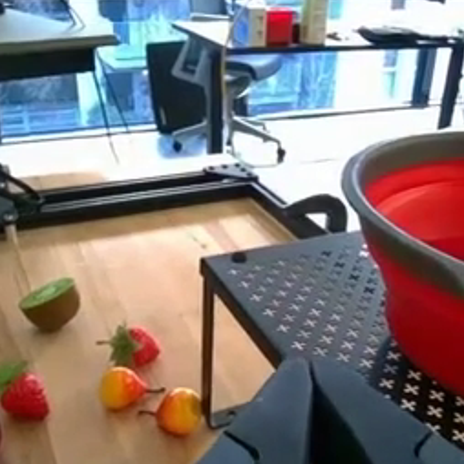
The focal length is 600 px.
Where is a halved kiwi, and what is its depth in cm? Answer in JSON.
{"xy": [52, 304], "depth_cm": 50.7}
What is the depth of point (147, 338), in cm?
48.3
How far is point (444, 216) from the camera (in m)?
0.336
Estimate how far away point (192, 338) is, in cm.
52.3
